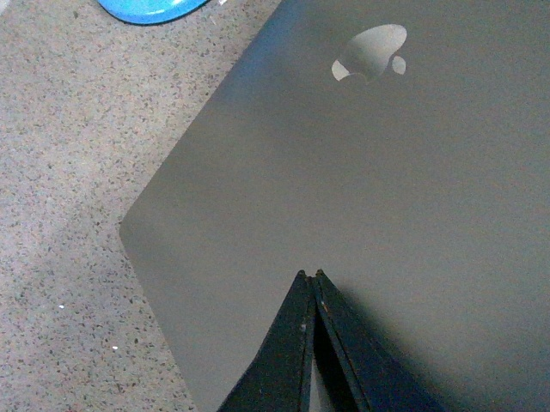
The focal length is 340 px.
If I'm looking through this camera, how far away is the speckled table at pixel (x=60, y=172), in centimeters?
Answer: 25.0 cm
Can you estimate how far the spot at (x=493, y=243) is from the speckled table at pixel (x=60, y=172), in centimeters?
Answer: 27.2 cm
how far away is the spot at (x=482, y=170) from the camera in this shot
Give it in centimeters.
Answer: 8.6 cm
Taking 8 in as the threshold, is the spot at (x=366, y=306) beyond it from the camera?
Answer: no
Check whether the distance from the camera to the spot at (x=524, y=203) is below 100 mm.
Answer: yes
